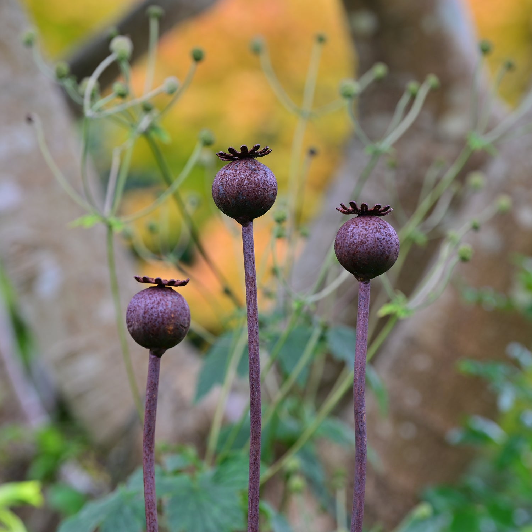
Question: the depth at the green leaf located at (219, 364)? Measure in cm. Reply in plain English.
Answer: 52.6 centimeters, roughly.

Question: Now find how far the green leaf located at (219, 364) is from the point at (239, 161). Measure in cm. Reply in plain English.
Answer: Around 25.4 centimeters.

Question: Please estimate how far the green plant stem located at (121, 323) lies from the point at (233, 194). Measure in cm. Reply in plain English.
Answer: I'd say 21.4 centimeters.

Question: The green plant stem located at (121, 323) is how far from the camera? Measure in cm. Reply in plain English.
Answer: It's roughly 48.1 centimeters from the lens.

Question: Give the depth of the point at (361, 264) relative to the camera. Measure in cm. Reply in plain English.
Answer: Around 29.0 centimeters.

